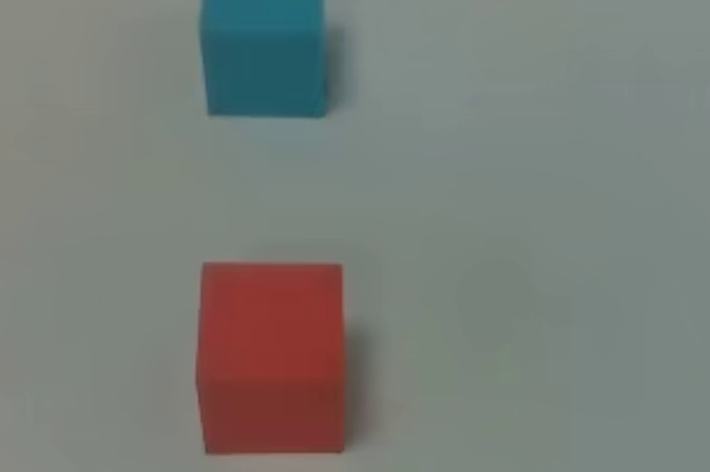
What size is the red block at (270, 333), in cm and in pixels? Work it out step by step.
Physical size: about 5.4 cm
Opposite edges: (270, 265), (270, 451)
Apparent size = 451 - 265 = 186 px
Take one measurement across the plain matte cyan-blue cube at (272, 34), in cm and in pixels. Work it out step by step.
Physical size: about 4.0 cm
Opposite edges: (201, 34), (324, 34)
Apparent size = 324 - 201 = 123 px
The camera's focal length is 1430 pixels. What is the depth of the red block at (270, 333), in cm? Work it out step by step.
Distance = focal length * physical size / apparent size = 1430 * 5.4 / 186 = 41.5 cm
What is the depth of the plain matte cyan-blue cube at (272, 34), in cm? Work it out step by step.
Distance = focal length * physical size / apparent size = 1430 * 4.0 / 123 = 46.5 cm
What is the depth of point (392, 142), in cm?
50.1
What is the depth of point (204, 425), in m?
0.404
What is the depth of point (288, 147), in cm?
49.7
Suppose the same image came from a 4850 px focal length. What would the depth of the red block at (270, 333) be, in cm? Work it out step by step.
Distance = focal length * physical size / apparent size = 4850 * 5.4 / 186 = 140.8 cm
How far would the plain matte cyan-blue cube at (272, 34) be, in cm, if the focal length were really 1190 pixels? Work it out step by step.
Distance = focal length * physical size / apparent size = 1190 * 4.0 / 123 = 38.7 cm
